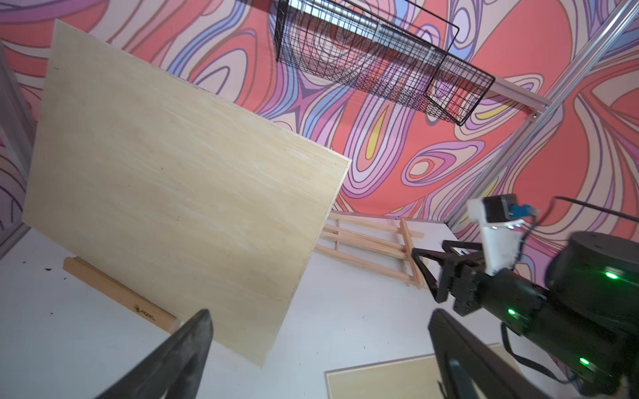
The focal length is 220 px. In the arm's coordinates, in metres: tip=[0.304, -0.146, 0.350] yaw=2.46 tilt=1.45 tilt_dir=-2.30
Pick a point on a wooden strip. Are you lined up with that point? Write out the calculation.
Wooden strip: pixel (118, 293)
Spot straight below the gripper: below the image
Error right in the image: about -0.216 m
Error up in the image: about 0.145 m
Image right, in the arm's axes = (cos(yaw), sin(yaw)) = (cos(2.46), sin(2.46)) = (-0.777, 0.630)
Image up, in the arm's axes = (-sin(yaw), cos(yaw)) = (-0.630, -0.777)
Move = error right * image right + error up * image up = -0.216 * (-0.777, 0.630) + 0.145 * (-0.630, -0.777) = (0.076, -0.249) m
Target = tip + move = (0.304, -0.146) + (0.076, -0.249) = (0.380, -0.395) m
Distance to move = sqrt(0.076^2 + (-0.249)^2) = 0.260 m
Lined up (within 0.02 m)? 0.260 >= 0.02, so no
